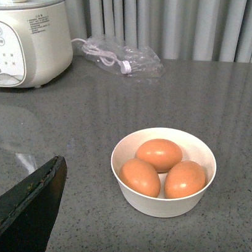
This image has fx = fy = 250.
> How much more forward travel do the fingers need to be level with the round white bowl seen at (160, 208), in centimetres?
Approximately 8.9 cm
> Which way, up or down in the wrist camera picture, should the jaws move so they point straight at the round white bowl seen at (160, 208)?
Down
